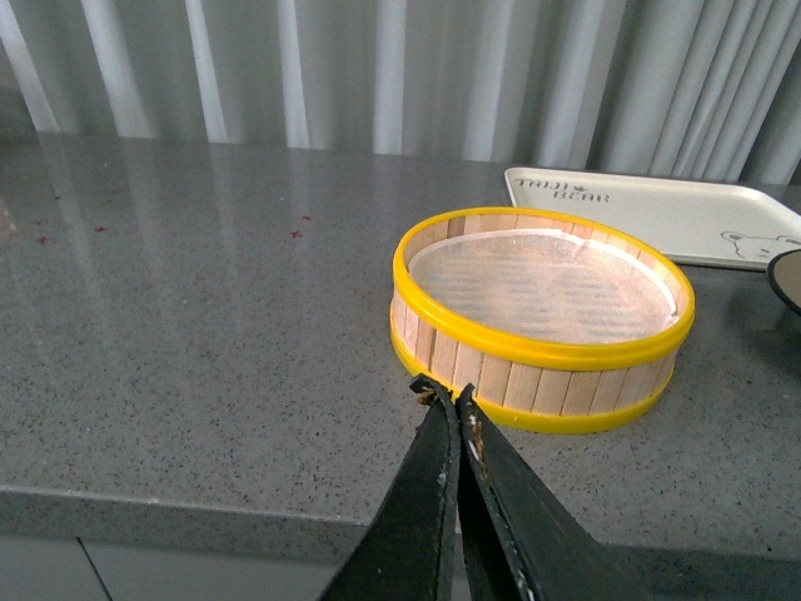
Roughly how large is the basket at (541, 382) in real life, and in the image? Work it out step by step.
Physical span ~ 18.6 cm
Edges: (393, 296), (680, 344)
Span in the image = sqrt((680 - 393)**2 + (344 - 296)**2) = 291 px
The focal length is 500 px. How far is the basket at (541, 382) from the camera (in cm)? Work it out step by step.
Depth = focal length * physical span / span in the image = 500 * 18.6 / 291 = 32.0 cm
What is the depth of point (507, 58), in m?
0.715
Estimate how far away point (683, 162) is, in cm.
78.8
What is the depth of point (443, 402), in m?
0.093
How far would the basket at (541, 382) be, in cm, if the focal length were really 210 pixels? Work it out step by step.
Depth = focal length * physical span / span in the image = 210 * 18.6 / 291 = 13.4 cm
